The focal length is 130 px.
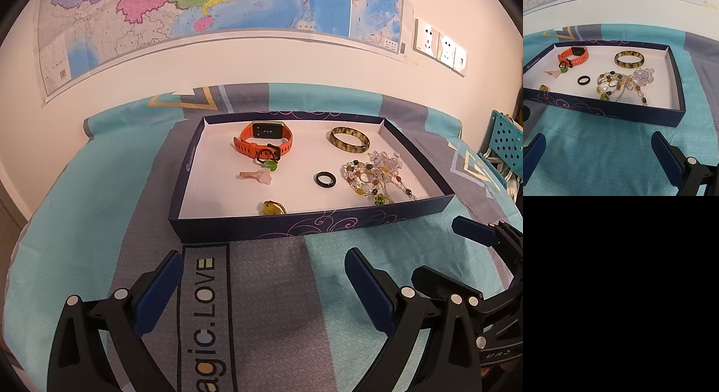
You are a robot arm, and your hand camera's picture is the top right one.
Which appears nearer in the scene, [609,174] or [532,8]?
[609,174]

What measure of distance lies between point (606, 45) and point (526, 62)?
0.24m

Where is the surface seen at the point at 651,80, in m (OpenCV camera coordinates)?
(0.049, -0.027, 0.204)

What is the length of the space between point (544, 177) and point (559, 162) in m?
0.03

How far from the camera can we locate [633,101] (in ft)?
0.61

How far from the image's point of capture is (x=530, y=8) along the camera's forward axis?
0.33 m

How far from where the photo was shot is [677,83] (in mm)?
182

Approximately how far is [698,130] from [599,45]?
0.27 m

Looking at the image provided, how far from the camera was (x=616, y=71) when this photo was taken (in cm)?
23.8

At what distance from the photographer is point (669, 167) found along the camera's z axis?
0.249 ft

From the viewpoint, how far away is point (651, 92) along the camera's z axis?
198 millimetres

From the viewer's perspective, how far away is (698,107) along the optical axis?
6.96 inches

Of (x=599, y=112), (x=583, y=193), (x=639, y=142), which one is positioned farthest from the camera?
(x=599, y=112)

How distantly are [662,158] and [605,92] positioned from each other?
0.432 feet

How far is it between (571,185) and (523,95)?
0.18m

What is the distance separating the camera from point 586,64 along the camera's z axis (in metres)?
0.26

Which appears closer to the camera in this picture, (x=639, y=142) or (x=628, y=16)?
(x=639, y=142)

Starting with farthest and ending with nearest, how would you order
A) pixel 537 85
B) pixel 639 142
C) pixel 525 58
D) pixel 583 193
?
1. pixel 525 58
2. pixel 537 85
3. pixel 639 142
4. pixel 583 193

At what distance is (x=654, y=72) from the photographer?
0.774ft

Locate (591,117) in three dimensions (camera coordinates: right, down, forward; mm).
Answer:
(-38, 25, 169)

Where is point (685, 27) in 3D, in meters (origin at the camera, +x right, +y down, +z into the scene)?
(0.202, -0.204, 0.316)

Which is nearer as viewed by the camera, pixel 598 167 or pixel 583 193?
pixel 583 193

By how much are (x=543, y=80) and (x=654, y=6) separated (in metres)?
0.35
